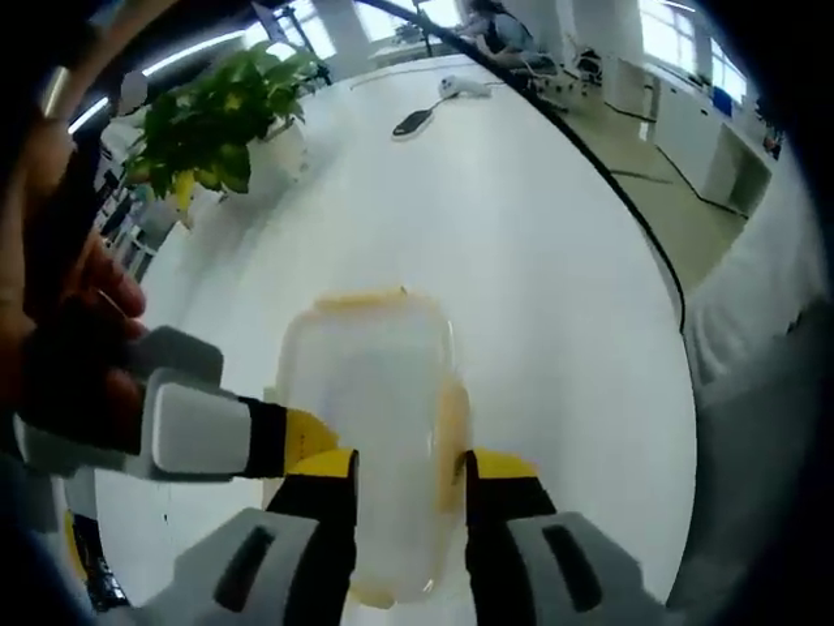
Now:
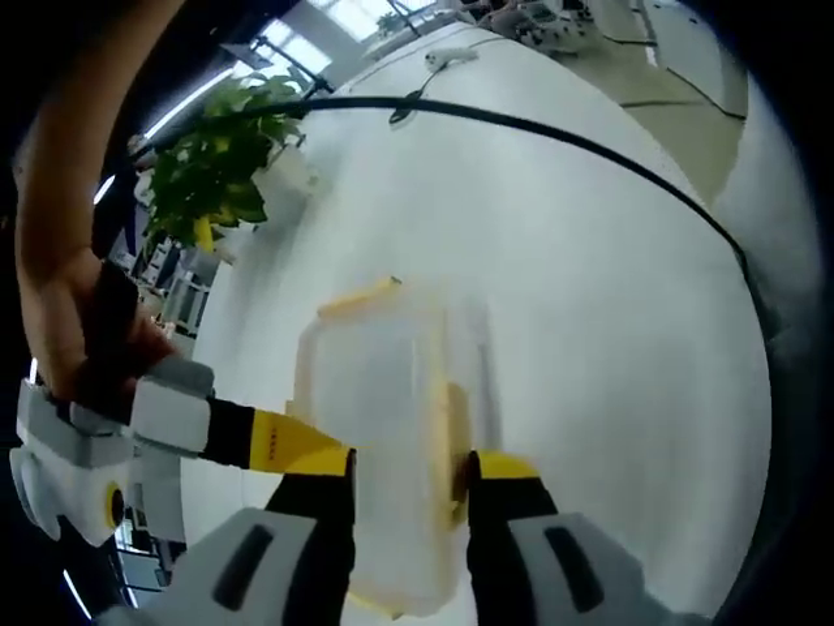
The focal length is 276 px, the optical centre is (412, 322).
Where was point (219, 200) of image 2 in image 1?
[209, 157]
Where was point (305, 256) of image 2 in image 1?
[280, 241]
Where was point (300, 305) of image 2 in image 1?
[268, 290]
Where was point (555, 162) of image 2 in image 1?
[547, 217]
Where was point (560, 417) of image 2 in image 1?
[529, 430]
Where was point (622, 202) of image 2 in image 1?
[597, 265]
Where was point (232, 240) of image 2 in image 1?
[197, 205]
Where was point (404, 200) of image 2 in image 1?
[399, 213]
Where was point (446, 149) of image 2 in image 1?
[447, 176]
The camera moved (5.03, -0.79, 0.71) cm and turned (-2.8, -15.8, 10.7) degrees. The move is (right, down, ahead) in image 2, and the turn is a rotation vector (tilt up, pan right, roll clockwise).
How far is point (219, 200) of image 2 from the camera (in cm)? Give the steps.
Match in image 1: (209, 157)
Lens distortion: too large to triangulate
Depth ~ 31.8 cm
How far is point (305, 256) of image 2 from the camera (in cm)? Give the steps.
Match in image 1: (280, 241)
Lens distortion: too large to triangulate
Depth ~ 37.5 cm
